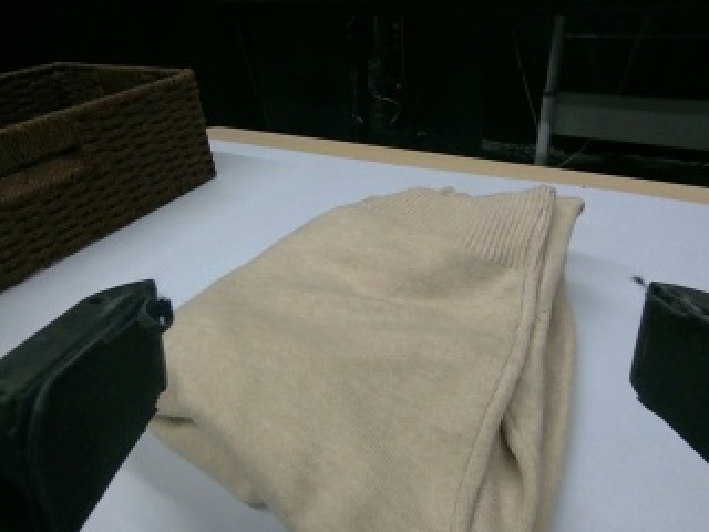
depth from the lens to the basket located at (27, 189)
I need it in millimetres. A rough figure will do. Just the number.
398
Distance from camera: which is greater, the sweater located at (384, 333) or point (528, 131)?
point (528, 131)
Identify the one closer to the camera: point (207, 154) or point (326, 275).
point (326, 275)
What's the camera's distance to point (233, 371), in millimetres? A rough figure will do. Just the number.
211
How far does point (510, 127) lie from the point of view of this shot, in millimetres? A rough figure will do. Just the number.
1993
